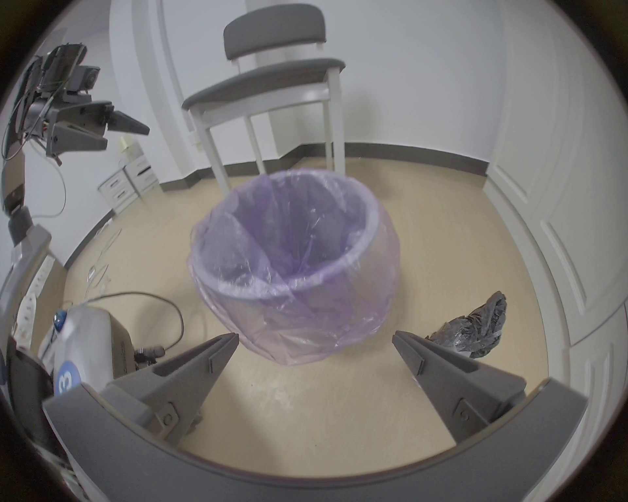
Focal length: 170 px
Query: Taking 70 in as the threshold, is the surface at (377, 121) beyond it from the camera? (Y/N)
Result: N.
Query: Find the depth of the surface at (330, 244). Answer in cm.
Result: 29.5
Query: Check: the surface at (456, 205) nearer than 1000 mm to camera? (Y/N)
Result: Y.
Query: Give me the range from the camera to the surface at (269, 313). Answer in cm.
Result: 12.8
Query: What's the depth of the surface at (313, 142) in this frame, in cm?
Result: 95.8
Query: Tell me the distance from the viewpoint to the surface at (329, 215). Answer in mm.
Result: 280
